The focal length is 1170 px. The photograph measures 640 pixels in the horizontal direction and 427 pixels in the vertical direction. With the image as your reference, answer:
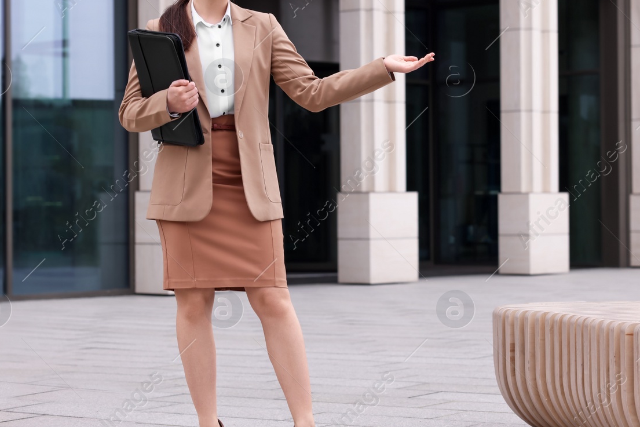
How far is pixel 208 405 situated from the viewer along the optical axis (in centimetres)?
414

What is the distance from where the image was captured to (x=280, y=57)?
14.2ft

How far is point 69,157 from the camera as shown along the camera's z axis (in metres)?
12.7

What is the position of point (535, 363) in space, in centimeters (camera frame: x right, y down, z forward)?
(83, 58, 450)

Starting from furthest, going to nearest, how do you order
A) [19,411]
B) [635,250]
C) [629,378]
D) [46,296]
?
[635,250], [46,296], [19,411], [629,378]

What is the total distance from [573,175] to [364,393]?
542 inches

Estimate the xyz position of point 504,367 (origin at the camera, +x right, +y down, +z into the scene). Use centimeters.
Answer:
(75, 62, 475)

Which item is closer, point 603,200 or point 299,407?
point 299,407

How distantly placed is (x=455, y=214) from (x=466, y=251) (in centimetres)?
62

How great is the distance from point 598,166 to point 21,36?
33.5 feet

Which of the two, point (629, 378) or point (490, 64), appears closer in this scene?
point (629, 378)

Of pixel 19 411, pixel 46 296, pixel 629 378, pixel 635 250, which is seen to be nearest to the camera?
pixel 629 378

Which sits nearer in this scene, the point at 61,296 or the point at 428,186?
the point at 61,296

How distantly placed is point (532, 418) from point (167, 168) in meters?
1.79

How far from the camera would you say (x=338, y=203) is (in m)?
14.9

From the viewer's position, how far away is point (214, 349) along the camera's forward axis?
4.25 metres

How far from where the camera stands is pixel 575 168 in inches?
752

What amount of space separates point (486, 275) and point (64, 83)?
721 cm

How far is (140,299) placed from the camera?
41.6 ft

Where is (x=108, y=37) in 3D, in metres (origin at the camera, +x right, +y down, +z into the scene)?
(-2.36, -1.95, 13.05)

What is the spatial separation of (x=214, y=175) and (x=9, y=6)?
8803 mm

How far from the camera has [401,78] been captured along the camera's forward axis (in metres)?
15.1

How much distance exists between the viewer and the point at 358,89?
4.01 metres
